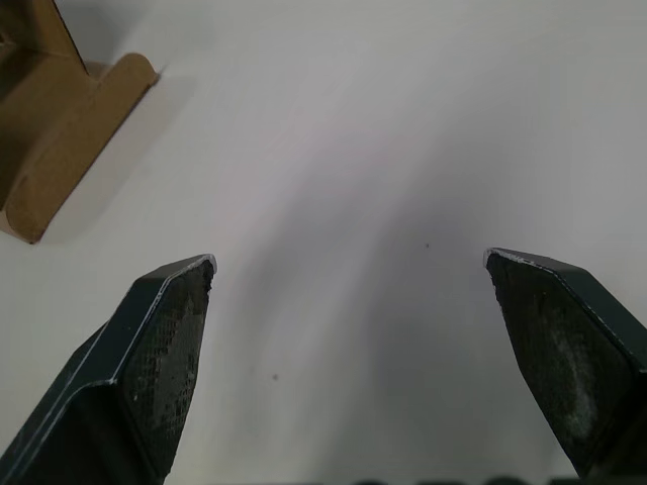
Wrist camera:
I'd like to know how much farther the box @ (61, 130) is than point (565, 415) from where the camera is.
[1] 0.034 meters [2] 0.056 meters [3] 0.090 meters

3

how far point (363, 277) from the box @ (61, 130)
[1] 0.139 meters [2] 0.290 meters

1

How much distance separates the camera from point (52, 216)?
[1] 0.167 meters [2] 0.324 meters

1

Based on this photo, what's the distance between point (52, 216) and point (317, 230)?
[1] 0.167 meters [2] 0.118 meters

2

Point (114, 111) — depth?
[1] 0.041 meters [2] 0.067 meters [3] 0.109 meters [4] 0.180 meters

4

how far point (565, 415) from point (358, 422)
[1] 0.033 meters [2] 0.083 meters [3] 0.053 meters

3

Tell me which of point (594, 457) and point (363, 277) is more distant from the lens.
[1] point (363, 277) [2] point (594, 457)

1

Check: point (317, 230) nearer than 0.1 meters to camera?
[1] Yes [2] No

2

